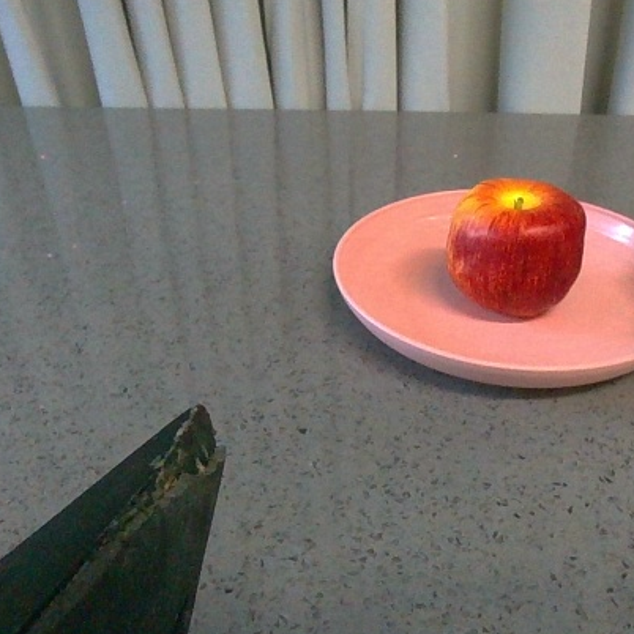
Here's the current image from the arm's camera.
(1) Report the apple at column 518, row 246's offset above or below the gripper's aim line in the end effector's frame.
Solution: Down by 2.6 inches.
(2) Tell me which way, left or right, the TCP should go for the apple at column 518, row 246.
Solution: Right.
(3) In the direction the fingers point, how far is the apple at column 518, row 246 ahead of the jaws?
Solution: ~7.4 inches.
